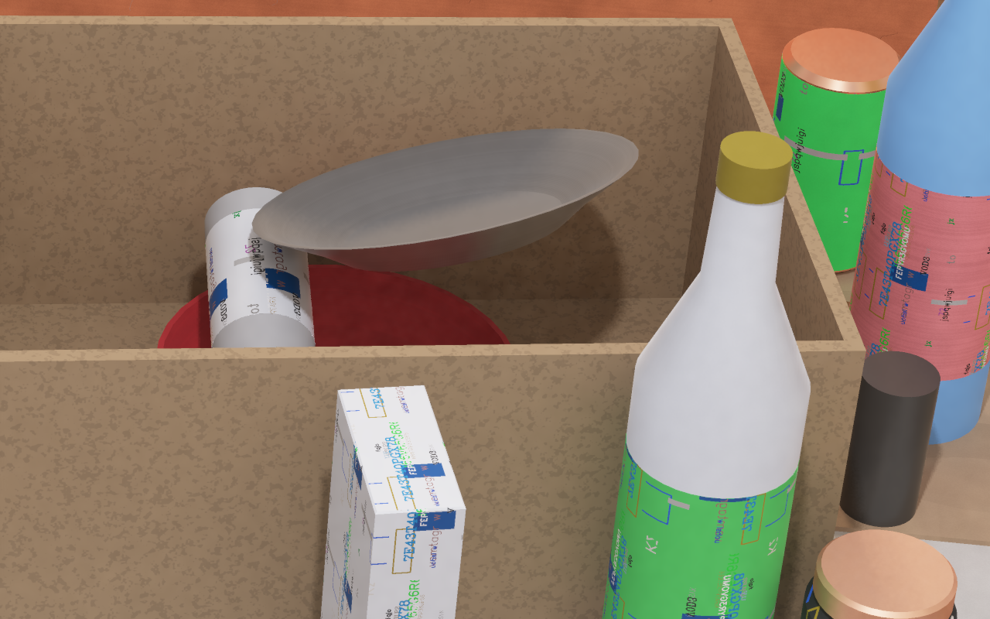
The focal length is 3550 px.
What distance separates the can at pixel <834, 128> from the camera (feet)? roughly 6.2 ft
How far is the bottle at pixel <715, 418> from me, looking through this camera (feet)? roughly 4.9 ft
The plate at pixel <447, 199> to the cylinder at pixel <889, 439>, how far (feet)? roughly 0.8 ft
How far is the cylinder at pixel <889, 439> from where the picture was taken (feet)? roughly 5.7 ft
